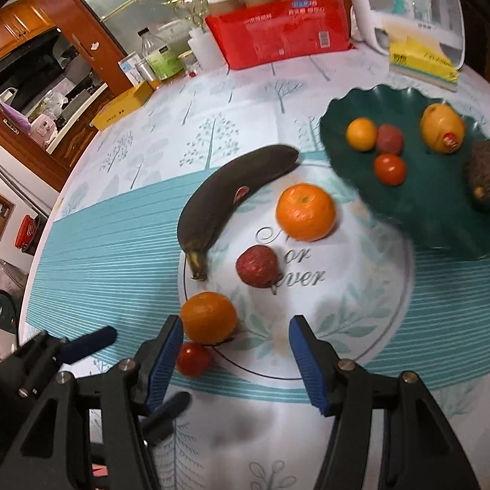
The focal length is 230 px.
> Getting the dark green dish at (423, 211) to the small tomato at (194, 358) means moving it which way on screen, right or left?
Left
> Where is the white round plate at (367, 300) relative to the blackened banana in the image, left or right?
Right
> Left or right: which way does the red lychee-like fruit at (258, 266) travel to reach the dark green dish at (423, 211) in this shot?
Right
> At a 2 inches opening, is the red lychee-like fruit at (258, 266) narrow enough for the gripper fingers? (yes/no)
Yes
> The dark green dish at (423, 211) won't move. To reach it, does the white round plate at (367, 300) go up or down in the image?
Up
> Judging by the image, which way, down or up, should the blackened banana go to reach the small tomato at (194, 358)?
Down
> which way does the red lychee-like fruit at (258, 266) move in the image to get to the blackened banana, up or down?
Up
